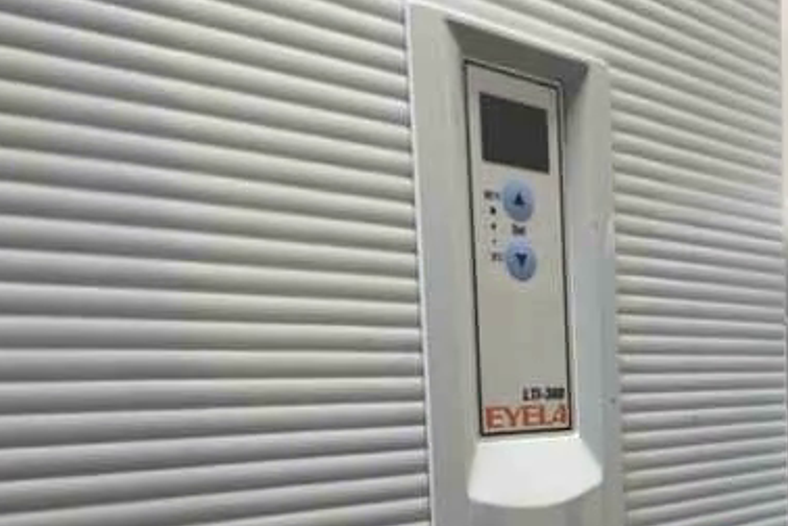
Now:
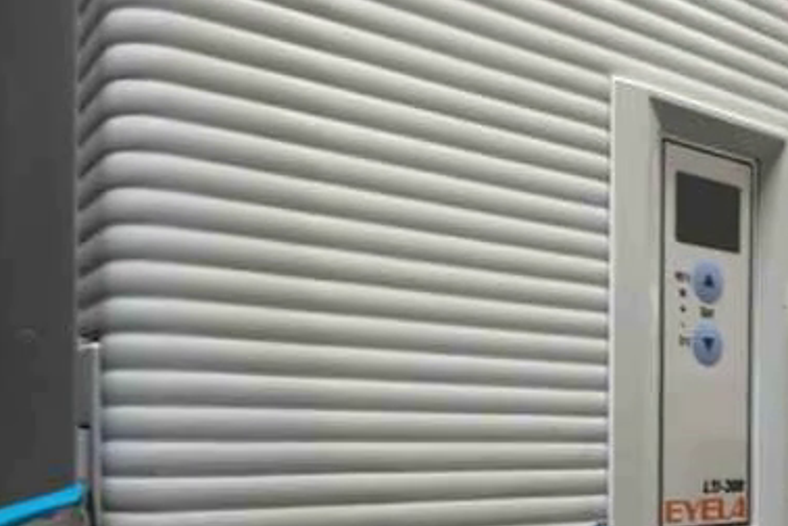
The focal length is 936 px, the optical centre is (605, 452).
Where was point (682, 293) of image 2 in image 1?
[492, 211]
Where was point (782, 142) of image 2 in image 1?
[585, 67]
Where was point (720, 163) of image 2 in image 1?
[524, 85]
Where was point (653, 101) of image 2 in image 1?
[450, 23]
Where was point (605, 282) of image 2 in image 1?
[411, 200]
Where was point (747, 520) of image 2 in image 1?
[569, 425]
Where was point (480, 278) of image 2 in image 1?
[280, 194]
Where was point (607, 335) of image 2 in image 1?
[416, 250]
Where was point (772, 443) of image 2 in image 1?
[590, 353]
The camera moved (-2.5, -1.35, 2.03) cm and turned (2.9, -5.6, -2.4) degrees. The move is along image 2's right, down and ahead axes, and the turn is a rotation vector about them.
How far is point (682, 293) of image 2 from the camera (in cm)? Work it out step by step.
Same point in image 1: (492, 211)
Lens distortion: small
Corrected for the turn = (492, 211) rotated by (-2.9, 5.6, 2.4) degrees = (594, 260)
Parallax in x = 594 - 682 = -88 px
Pixels from centre = 594 - 605 = -11 px
Depth = (focal length * move right - pixels from centre * move ahead) / parallax = (936 * (-2.5) - (-11) * 2.03) / (-88) = (-2340 - (-22.33)) / (-88) = -2317.67 / (-88) = 26.3 cm
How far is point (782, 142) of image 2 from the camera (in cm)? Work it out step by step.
Same point in image 1: (585, 67)
Lens distortion: small
Corrected for the turn = (585, 67) rotated by (-2.9, 5.6, 2.4) degrees = (691, 122)
Parallax in x = 691 - 782 = -91 px
Pixels from centre = 691 - 605 = 86 px
Depth = (focal length * move right - pixels from centre * move ahead) / parallax = (936 * (-2.5) - 86 * 2.03) / (-91) = (-2340 - 174.58) / (-91) = -2514.58 / (-91) = 27.6 cm
